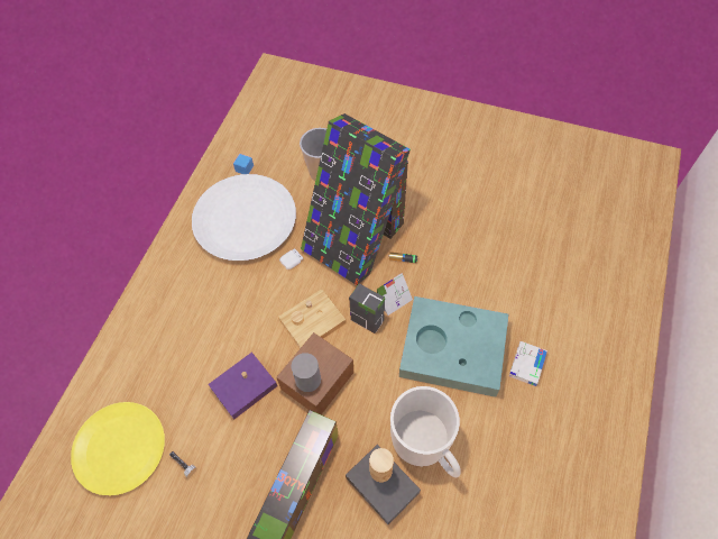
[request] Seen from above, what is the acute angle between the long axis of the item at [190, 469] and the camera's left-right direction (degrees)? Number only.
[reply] 39
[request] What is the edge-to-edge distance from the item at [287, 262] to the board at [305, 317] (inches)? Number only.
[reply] 2.8
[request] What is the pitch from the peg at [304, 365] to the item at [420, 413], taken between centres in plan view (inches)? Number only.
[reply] 7.3
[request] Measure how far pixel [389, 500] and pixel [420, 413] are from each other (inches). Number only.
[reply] 5.6
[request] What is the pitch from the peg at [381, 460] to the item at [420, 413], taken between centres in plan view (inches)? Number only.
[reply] 3.3
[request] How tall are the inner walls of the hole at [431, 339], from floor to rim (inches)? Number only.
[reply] 0.8
